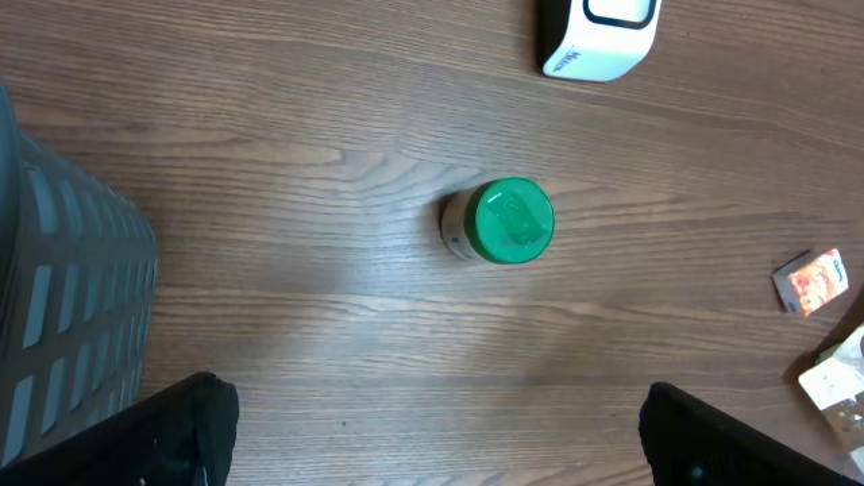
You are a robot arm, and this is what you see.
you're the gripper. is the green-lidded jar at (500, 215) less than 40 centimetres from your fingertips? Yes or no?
yes
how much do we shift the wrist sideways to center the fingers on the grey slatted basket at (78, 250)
For the grey slatted basket at (78, 250): 14 centimetres to the left.
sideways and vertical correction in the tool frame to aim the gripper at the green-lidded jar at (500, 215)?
The sideways and vertical offset from the gripper's axis to the green-lidded jar at (500, 215) is 5 centimetres to the right and 5 centimetres down.
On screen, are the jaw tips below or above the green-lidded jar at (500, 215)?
The jaw tips appear below the green-lidded jar at (500, 215) in the shot.
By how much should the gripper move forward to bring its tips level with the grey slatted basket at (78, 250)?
8 centimetres more.
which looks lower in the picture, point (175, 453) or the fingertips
Point (175, 453) is lower in the picture.
